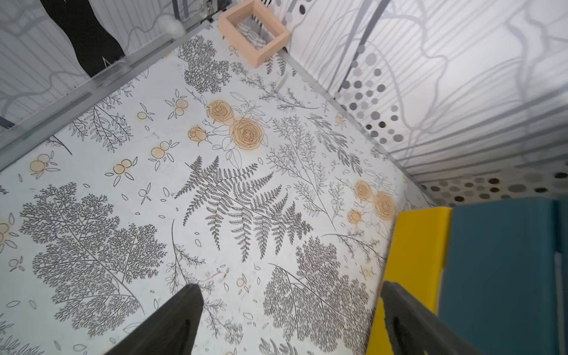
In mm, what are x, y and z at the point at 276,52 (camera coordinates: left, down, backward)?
(17, -181, -303)

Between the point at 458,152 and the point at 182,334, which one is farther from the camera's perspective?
the point at 458,152

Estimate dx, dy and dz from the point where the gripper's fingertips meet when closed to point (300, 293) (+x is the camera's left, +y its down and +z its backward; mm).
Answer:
(-15, 75, -136)

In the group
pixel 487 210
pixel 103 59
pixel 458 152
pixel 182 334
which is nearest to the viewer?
pixel 182 334

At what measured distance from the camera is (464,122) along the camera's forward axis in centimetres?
25.0

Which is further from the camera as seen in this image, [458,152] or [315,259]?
[458,152]

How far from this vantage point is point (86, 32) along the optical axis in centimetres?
20.8

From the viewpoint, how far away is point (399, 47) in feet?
0.787

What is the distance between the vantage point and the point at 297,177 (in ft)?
0.868

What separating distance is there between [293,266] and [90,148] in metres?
0.247

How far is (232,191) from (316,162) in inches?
4.70

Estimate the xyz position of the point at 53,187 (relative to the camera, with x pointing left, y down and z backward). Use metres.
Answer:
(0.222, 0.008, -0.187)

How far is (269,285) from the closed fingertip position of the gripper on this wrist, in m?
0.144

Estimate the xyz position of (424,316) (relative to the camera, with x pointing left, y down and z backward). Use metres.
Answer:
(-0.048, 0.045, -0.069)

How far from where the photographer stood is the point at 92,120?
0.688ft

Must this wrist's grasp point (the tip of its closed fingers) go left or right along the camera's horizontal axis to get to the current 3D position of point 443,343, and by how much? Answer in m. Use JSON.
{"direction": "right", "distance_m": 0.047}

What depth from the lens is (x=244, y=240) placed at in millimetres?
227

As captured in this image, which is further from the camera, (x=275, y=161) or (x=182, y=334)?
(x=275, y=161)

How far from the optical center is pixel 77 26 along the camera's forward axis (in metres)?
0.199

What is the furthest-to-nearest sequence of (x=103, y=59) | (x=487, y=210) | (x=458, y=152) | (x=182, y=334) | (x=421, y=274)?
1. (x=458, y=152)
2. (x=103, y=59)
3. (x=421, y=274)
4. (x=487, y=210)
5. (x=182, y=334)

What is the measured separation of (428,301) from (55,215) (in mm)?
362

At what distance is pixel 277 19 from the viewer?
30.4cm

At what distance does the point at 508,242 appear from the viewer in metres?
0.161

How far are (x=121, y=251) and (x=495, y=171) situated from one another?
0.459 metres

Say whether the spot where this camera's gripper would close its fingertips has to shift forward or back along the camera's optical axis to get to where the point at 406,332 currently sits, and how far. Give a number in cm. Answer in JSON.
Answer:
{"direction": "back", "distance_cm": 2.0}

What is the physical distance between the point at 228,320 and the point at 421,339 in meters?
0.193

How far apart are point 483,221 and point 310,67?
0.284m
